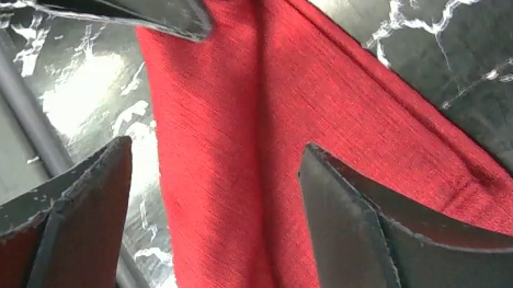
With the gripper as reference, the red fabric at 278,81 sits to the right.
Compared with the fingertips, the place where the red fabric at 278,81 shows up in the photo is higher.
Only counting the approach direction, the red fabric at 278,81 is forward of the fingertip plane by 64 millimetres.
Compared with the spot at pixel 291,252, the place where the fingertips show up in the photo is higher.
